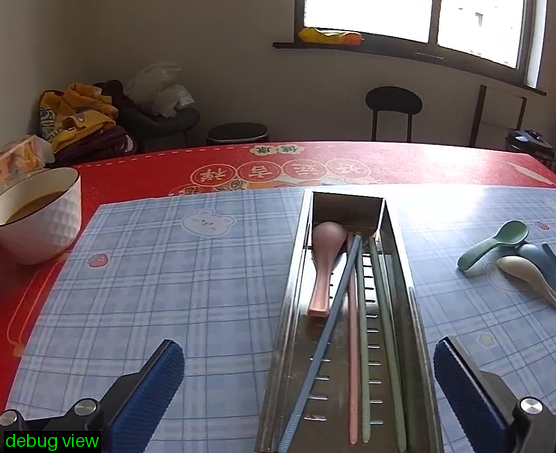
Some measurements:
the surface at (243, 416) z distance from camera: 18 centimetres.
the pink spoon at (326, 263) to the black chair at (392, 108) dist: 115 centimetres.
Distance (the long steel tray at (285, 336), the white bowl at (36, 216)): 29 centimetres.
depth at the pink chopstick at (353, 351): 22 centimetres.
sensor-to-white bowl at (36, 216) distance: 27 centimetres.
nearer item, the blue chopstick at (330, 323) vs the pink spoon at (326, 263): The blue chopstick.
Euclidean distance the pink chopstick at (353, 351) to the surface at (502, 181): 50 centimetres.
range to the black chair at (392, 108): 121 centimetres.
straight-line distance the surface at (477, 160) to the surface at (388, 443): 64 centimetres.
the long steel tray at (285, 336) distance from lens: 19 centimetres.
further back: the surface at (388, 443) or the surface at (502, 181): The surface at (502, 181).
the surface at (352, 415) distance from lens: 17 centimetres.
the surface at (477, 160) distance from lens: 59 centimetres.
